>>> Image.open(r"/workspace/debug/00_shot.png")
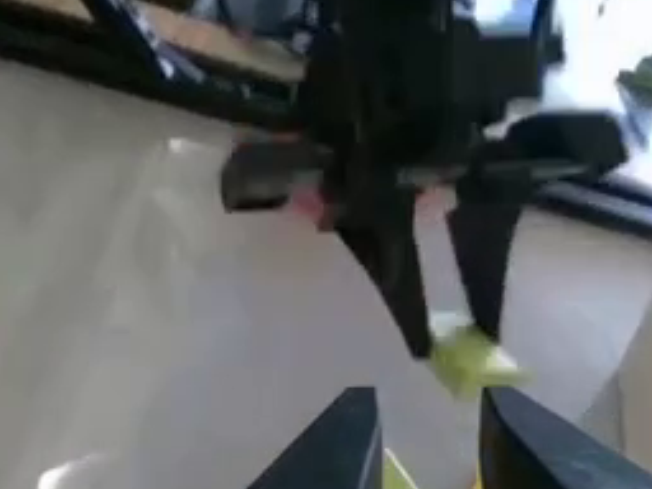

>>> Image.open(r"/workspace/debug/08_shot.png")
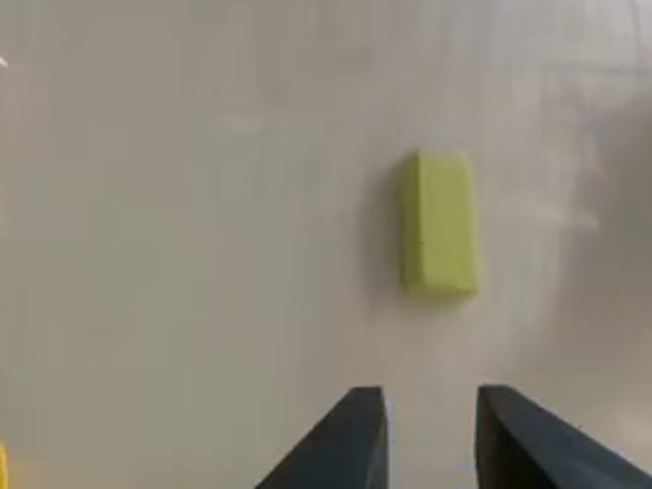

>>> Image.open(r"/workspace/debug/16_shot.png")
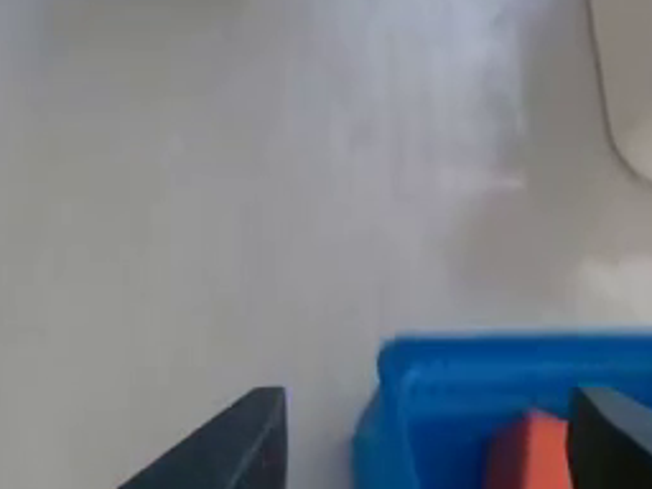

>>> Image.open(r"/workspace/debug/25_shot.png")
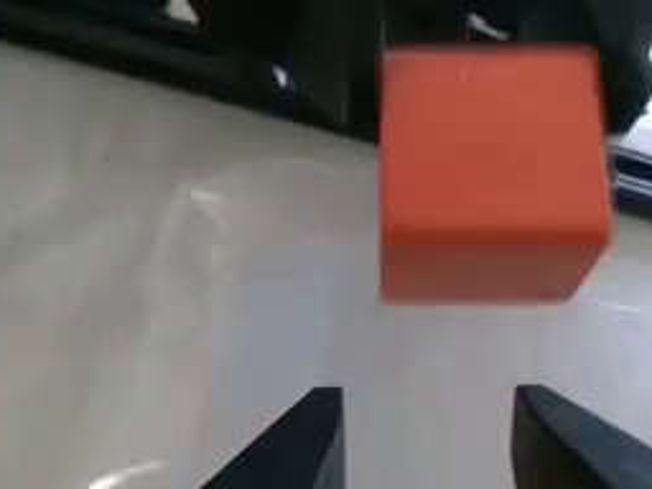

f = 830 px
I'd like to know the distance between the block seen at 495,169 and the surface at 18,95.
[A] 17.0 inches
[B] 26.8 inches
A
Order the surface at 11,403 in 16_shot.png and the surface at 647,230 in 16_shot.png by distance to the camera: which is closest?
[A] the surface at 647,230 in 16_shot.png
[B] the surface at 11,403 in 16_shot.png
B
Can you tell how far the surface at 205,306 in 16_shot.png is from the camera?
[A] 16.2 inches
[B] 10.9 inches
B
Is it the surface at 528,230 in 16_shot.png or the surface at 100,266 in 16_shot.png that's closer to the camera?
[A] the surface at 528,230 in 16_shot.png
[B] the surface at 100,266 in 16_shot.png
B
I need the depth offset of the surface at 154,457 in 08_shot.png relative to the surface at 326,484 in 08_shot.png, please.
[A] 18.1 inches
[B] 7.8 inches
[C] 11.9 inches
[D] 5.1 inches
B
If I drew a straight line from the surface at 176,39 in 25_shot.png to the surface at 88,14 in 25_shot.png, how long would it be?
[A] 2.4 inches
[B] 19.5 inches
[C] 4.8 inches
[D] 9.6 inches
A
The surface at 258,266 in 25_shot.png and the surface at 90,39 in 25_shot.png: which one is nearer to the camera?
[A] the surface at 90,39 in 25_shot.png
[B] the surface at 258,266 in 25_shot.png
B
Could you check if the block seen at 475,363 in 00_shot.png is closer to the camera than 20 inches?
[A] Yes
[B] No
A
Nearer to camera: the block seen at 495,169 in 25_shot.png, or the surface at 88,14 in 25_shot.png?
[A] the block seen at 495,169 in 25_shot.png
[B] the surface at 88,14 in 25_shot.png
A
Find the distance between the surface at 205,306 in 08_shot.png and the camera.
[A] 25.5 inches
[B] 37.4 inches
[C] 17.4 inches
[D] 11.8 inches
D
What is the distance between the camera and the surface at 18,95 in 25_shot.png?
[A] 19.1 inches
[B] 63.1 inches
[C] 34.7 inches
A
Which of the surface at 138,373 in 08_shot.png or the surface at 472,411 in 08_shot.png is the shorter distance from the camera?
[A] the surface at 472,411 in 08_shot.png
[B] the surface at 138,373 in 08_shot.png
B
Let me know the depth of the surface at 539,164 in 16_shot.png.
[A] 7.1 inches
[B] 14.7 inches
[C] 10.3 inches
B
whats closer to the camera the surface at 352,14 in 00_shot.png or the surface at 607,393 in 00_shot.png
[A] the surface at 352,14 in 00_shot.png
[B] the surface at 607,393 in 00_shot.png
A
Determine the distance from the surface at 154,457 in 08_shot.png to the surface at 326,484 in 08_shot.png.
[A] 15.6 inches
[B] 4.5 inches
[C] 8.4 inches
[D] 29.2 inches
C
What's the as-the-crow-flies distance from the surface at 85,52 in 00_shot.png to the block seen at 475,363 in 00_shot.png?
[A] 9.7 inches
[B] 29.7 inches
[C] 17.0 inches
C
